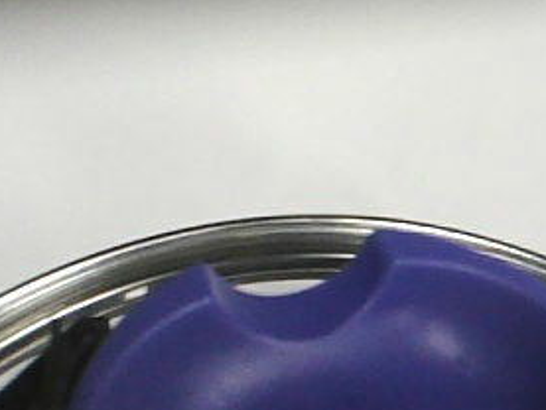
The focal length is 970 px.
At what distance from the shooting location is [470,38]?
0.48 metres

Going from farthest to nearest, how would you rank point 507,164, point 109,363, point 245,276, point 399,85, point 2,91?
point 507,164 → point 399,85 → point 2,91 → point 245,276 → point 109,363

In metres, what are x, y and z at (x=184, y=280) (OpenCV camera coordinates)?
(-0.009, 0.008, 0.106)

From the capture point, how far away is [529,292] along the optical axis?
10.4 cm

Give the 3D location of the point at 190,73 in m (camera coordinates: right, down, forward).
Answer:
(-0.037, -0.058, 0.431)

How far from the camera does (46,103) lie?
1.346 ft

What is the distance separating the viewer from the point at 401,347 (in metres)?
0.10

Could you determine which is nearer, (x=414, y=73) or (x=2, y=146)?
(x=2, y=146)

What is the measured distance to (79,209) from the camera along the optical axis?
1.437ft

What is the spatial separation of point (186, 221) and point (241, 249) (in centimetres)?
27.4

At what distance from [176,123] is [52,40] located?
0.221 ft

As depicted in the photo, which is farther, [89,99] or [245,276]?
[89,99]

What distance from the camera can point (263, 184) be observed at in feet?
1.55

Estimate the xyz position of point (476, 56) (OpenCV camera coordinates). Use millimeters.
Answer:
(105, -77, 492)

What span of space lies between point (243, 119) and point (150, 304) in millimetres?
352

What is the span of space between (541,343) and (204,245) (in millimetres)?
97

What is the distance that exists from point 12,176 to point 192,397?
13.22 inches

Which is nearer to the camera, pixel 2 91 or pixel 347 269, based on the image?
pixel 347 269

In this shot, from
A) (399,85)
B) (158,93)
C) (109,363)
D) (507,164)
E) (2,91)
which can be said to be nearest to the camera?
(109,363)

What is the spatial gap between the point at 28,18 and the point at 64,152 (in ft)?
0.20

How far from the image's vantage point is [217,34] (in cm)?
42.8

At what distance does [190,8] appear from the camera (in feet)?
1.37

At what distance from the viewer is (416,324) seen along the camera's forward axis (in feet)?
0.34
